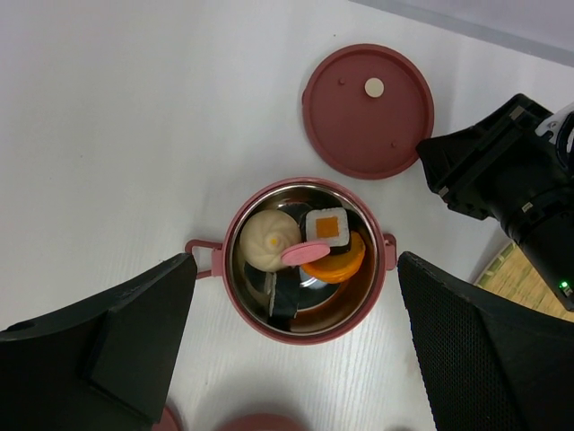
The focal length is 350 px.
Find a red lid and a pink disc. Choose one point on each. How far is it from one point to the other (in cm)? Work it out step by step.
Red lid: pixel (368, 99), depth ≈ 38.0 cm
Pink disc: pixel (308, 251), depth ≈ 30.4 cm
Gap in the image plane ≈ 17.2 cm
Depth gap = 38.0 - 30.4 = 7.6 cm
Distance = √(gap in the image plane² + depth gap²) = √(17.2² + 7.6²) = 18.8 cm
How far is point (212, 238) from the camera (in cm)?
35.3
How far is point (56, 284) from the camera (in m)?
0.331
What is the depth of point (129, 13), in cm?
35.1
